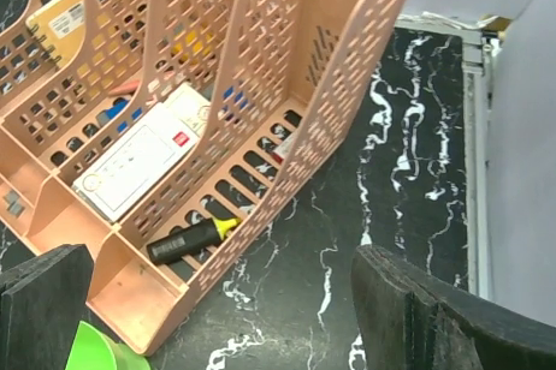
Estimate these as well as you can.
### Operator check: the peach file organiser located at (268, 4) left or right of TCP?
Relative to the end effector, the peach file organiser located at (268, 4) falls on the right.

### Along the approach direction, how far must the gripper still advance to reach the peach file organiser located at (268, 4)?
The along-axis distance from the fingertips to the peach file organiser located at (268, 4) works out to 26.6cm.

